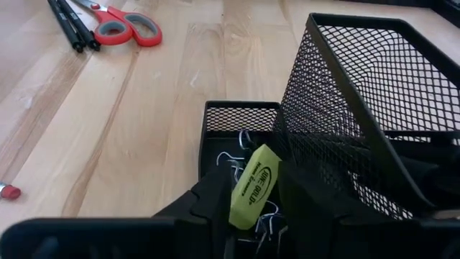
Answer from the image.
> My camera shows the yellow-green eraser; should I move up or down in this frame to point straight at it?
Down, toward the yellow-green eraser.
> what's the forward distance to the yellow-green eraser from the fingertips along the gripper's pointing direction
Close to 20 millimeters.
